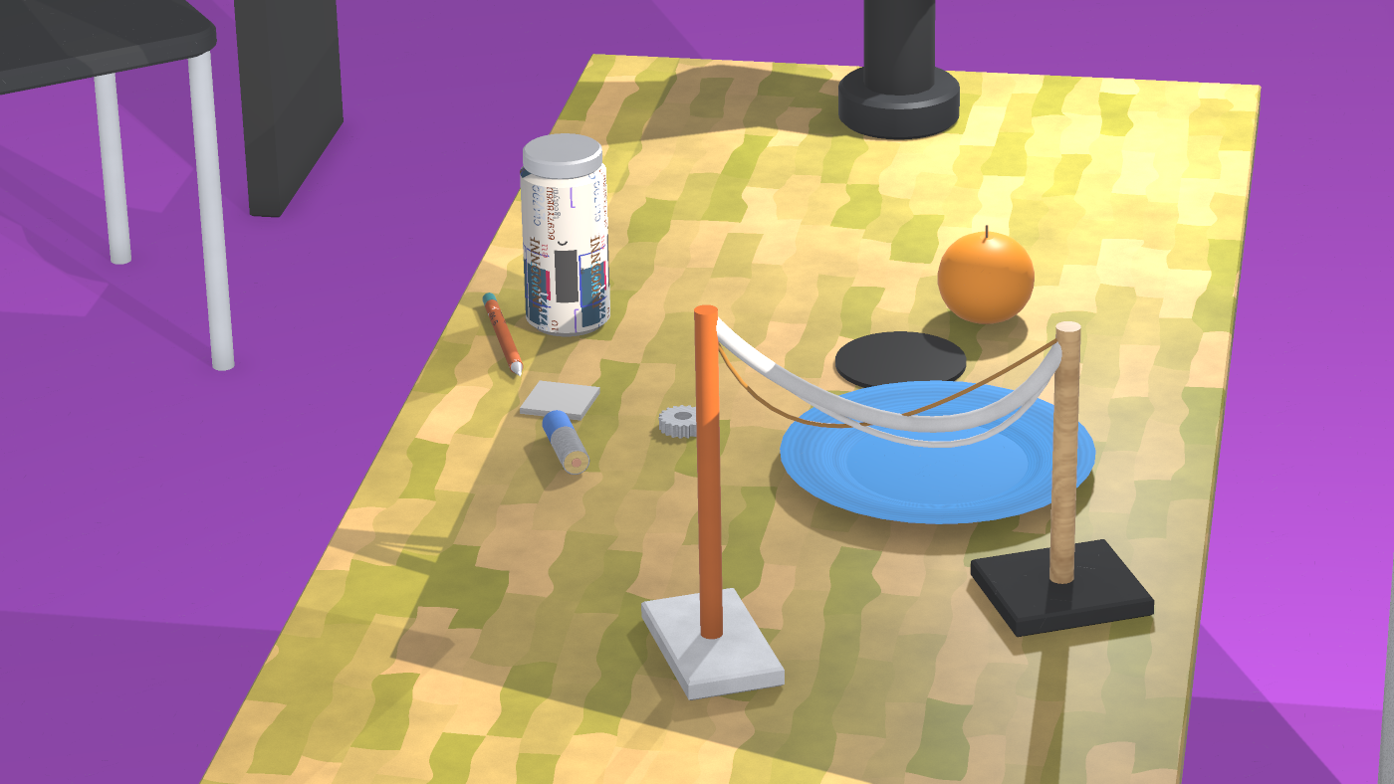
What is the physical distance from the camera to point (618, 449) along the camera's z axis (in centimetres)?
296.7

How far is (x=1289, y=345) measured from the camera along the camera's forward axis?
16.409 feet

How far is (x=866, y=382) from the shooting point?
3054mm

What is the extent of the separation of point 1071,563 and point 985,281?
43.4cm

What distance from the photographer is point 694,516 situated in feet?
9.406

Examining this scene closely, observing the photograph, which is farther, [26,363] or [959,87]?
[26,363]

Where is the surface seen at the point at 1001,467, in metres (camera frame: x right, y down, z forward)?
(0.228, 0.056, 2.921)

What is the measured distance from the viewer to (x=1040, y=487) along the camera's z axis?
287.6 centimetres

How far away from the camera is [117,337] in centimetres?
508.4

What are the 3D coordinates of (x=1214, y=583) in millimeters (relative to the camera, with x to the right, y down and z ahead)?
(589, 218, 4444)

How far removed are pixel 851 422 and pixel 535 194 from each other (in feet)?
1.777

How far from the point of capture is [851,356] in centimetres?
309.6

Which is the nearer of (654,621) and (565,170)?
(654,621)

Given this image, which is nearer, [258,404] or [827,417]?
[827,417]

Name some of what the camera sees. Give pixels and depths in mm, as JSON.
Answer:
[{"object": "plate", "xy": [931, 475], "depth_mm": 2911}, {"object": "pen", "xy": [503, 333], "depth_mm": 3130}]

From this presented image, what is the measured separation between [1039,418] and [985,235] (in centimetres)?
21.7

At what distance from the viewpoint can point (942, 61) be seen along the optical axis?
19.408 ft

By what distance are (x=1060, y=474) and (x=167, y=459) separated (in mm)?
2257
